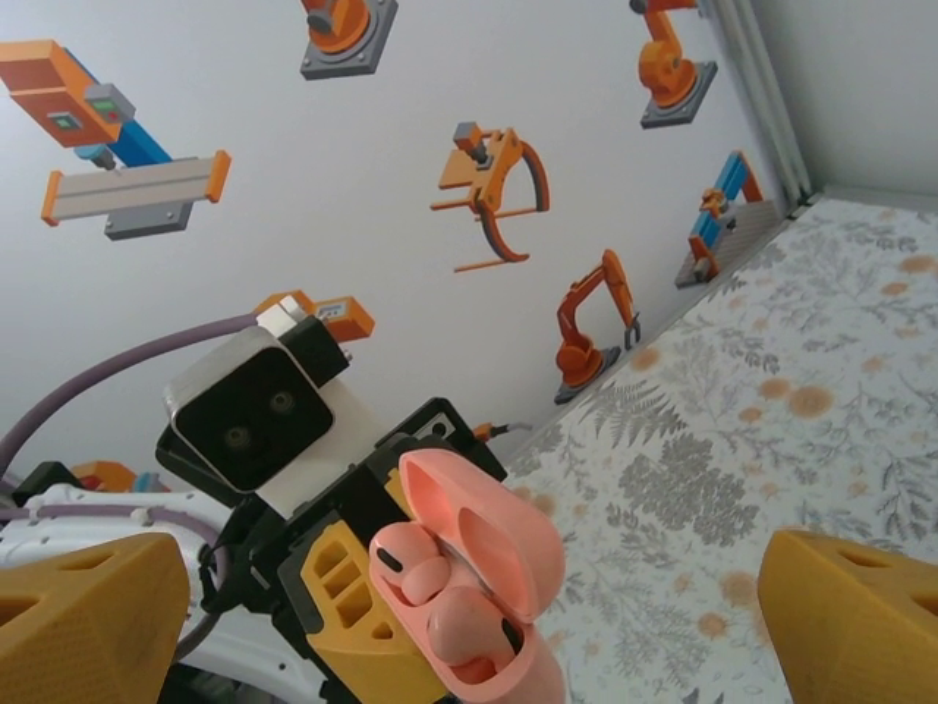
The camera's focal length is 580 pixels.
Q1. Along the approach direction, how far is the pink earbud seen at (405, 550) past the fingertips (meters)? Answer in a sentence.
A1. Looking down the gripper's axis, the fingertips are behind the pink earbud seen at (405, 550) by 0.034 meters.

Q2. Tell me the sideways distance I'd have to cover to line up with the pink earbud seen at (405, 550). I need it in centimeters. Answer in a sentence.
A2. The left-right offset of the pink earbud seen at (405, 550) with respect to the end effector is 1.6 centimeters left.

